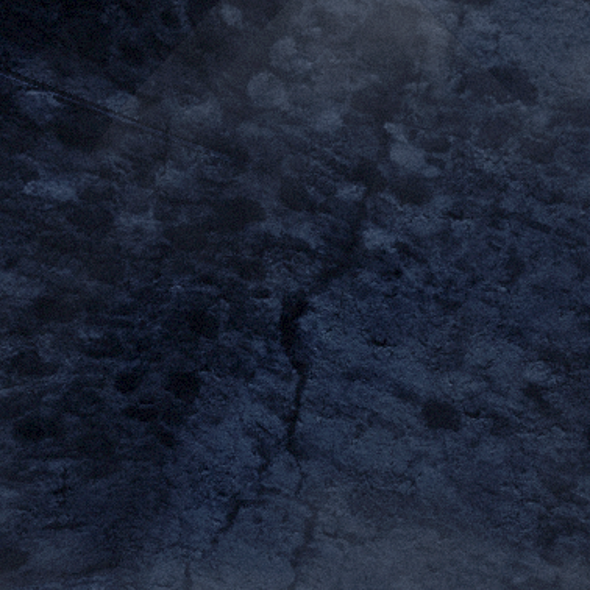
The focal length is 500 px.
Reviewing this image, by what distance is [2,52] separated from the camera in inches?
78.3

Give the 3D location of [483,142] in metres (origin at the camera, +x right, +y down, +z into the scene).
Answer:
(0.88, -0.71, 2.25)

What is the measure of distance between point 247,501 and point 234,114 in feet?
6.59

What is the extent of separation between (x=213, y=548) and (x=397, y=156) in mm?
2321

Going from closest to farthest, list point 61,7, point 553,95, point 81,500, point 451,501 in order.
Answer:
point 61,7 → point 553,95 → point 451,501 → point 81,500

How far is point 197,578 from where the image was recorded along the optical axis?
2878 mm

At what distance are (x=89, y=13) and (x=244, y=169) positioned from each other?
34.2 inches

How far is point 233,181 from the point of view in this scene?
98.1 inches

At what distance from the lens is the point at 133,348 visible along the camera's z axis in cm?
258

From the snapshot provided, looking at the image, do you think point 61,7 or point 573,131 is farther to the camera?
point 573,131

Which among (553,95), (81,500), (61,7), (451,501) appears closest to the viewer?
(61,7)

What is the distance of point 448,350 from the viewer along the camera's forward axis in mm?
2404

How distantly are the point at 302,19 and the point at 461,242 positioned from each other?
4.21 feet

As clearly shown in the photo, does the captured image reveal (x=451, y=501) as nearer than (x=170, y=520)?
Yes

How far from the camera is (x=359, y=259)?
244cm

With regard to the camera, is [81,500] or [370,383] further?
[81,500]

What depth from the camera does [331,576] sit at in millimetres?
2690

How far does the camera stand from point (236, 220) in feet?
8.36

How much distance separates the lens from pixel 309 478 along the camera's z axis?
265 centimetres

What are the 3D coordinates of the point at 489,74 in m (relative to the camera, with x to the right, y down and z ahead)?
(0.89, -1.01, 2.20)

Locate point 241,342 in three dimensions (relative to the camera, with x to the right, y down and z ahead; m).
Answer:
(-0.27, 0.25, 2.63)

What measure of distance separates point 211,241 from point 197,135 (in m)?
0.51

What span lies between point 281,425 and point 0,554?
5.12ft
